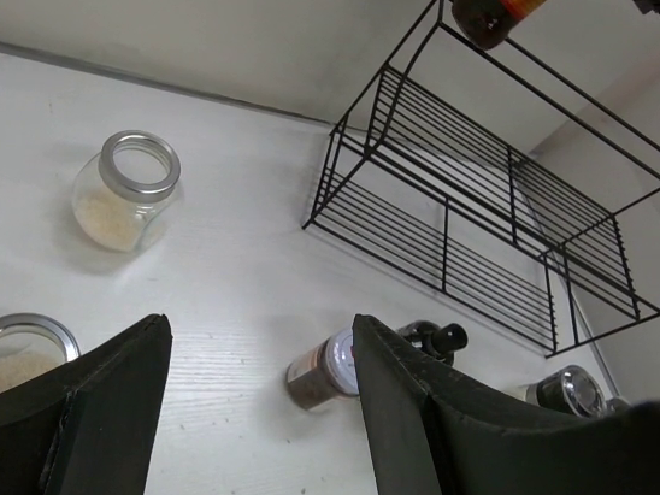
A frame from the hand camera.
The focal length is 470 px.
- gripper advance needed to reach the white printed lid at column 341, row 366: 11.4 cm
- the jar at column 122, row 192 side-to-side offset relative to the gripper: left by 12.6 cm
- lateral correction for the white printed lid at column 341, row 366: right by 6.1 cm
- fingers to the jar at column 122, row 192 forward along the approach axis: 22.1 cm
